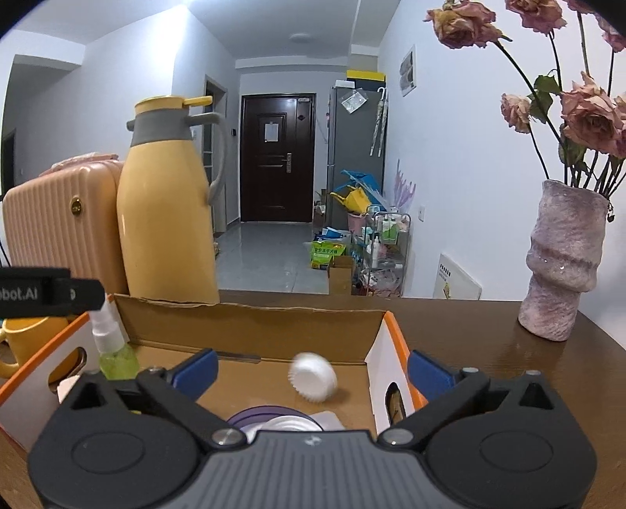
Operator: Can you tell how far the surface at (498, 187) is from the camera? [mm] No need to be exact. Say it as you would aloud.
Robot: Eight hundred thirty millimetres
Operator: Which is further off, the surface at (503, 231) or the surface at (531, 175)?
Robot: The surface at (503, 231)
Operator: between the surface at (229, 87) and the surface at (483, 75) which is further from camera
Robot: The surface at (229, 87)
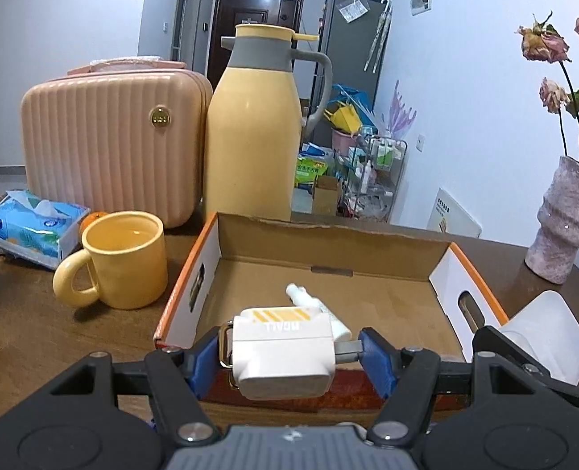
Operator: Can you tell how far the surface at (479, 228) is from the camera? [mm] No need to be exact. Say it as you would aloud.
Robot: One thousand one hundred twenty-eight millimetres
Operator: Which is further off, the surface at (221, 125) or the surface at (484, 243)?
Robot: The surface at (484, 243)
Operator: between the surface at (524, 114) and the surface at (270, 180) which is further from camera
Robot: The surface at (524, 114)
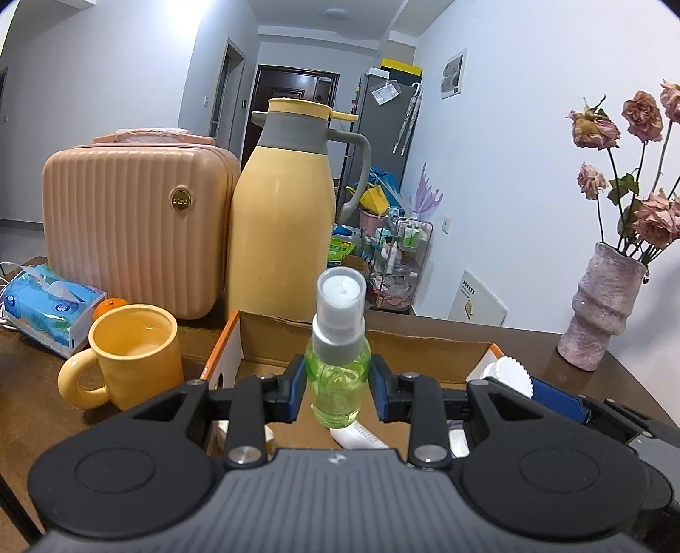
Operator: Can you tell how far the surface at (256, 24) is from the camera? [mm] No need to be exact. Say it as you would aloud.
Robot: Three thousand ninety-six millimetres
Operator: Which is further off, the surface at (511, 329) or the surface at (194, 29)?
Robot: The surface at (194, 29)
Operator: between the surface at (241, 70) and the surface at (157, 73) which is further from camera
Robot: The surface at (241, 70)
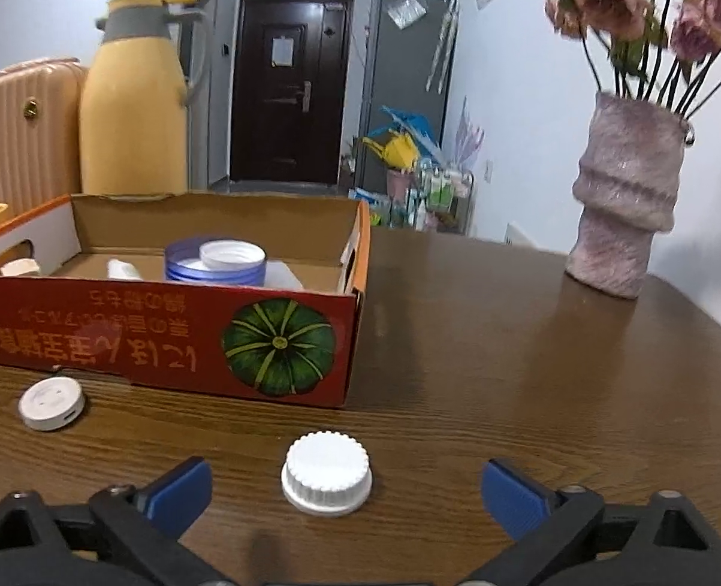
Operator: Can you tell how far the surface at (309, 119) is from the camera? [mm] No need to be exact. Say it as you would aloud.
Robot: Four thousand four hundred eleven millimetres
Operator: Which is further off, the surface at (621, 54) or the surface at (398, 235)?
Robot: The surface at (398, 235)
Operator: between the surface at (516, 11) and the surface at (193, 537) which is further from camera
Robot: The surface at (516, 11)
